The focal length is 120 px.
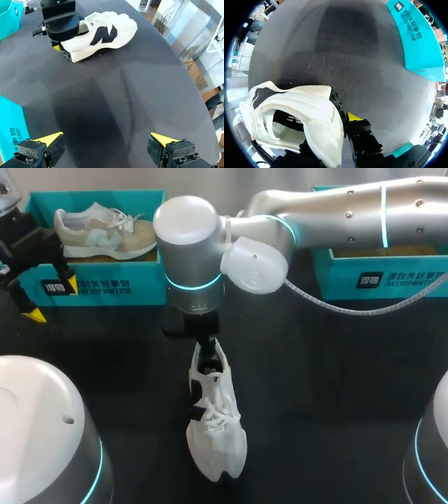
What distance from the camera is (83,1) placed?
549 mm

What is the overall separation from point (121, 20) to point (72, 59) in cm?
21.4

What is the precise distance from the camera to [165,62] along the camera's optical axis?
43.8cm

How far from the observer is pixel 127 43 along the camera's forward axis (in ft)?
1.453

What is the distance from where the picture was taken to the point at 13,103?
0.238 metres

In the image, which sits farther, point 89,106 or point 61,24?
point 89,106

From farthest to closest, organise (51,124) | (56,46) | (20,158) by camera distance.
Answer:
(56,46) → (51,124) → (20,158)

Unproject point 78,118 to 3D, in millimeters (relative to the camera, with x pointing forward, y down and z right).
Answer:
(302, 94, -91)

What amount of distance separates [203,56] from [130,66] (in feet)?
3.096

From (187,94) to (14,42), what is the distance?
775 millimetres

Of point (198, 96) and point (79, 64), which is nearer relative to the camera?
point (79, 64)

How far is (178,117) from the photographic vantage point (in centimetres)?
35.0

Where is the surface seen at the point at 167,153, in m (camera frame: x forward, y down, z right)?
(0.065, 0.048, 0.040)

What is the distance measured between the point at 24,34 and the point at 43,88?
1.064 feet

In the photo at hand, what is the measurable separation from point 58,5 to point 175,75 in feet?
1.464

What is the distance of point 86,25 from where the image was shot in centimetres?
31.7

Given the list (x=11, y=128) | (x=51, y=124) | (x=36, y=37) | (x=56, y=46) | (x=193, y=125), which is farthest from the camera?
(x=36, y=37)

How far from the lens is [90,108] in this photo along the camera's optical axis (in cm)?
32.0

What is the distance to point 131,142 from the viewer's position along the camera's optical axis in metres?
0.297

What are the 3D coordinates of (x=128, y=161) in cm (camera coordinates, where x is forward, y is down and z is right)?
(27.3, 21.4, 4.9)

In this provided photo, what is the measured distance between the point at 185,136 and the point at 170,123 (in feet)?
0.274

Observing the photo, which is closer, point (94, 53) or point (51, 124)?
point (51, 124)

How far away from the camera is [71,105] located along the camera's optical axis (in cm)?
31.3
